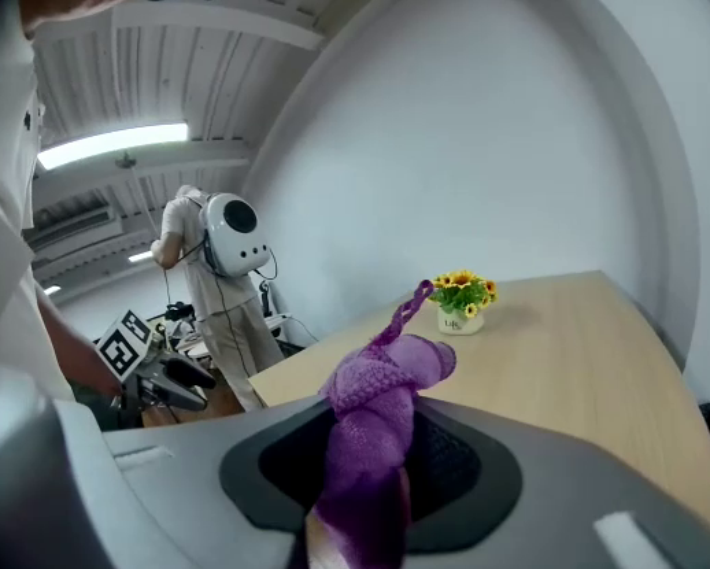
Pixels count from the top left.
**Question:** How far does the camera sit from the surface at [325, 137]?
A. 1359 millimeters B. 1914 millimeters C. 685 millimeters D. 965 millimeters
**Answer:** A

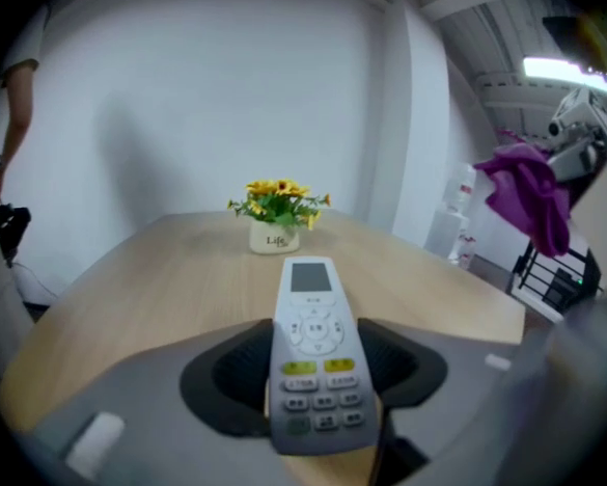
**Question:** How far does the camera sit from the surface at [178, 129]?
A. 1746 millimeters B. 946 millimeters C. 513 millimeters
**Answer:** C

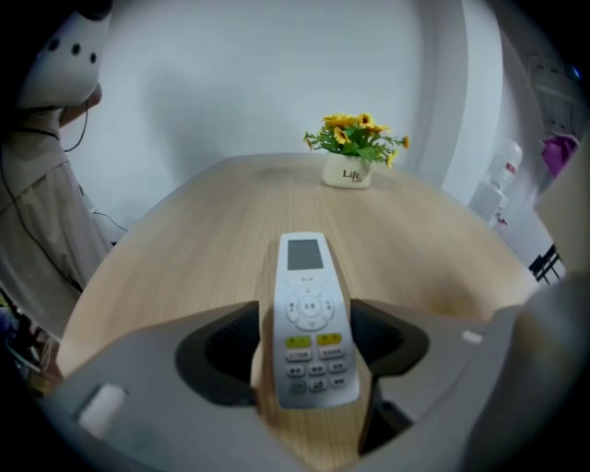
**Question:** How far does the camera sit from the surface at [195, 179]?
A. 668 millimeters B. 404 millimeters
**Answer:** B

